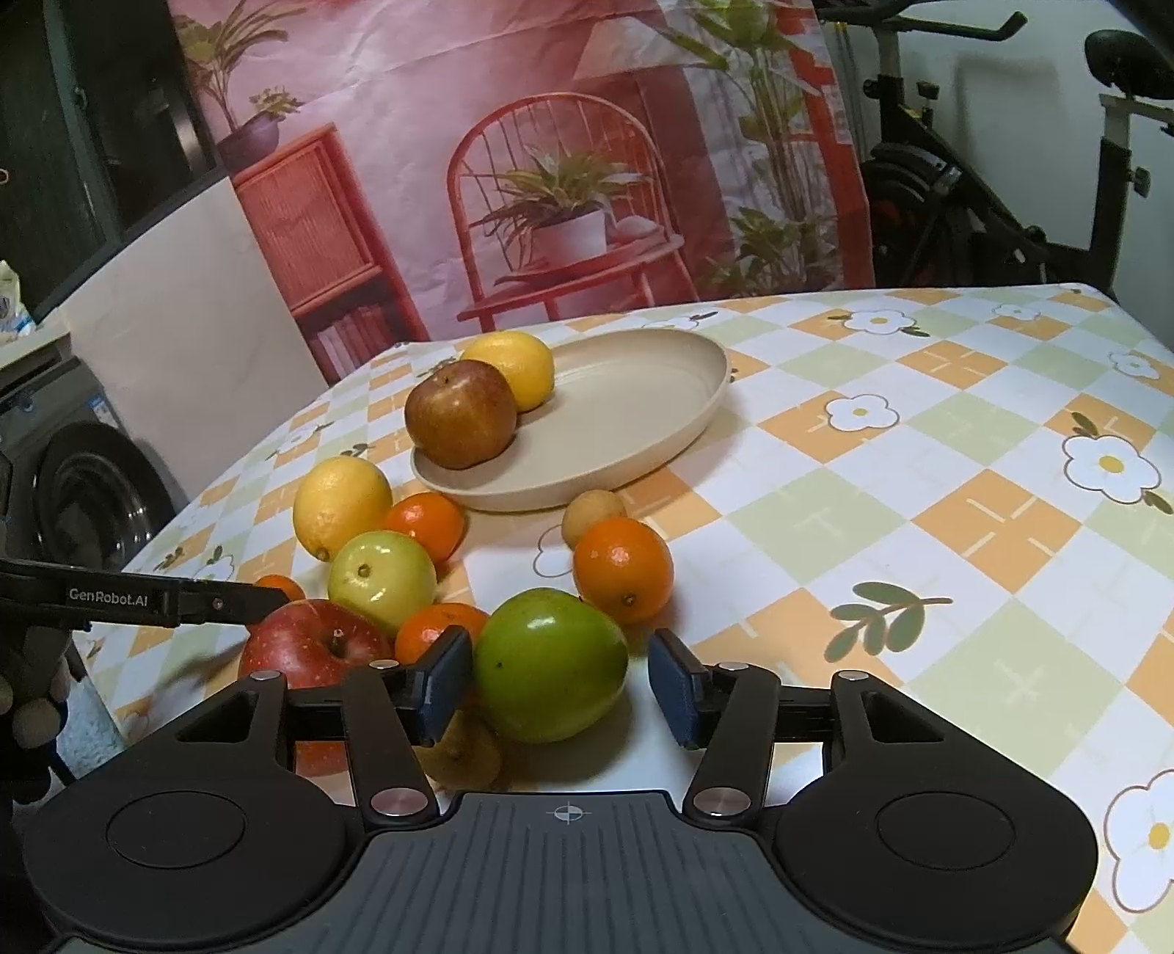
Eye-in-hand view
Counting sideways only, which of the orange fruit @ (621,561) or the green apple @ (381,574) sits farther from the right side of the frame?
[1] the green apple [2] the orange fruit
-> 1
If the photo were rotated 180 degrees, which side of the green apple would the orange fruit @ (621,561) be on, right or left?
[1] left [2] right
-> 1
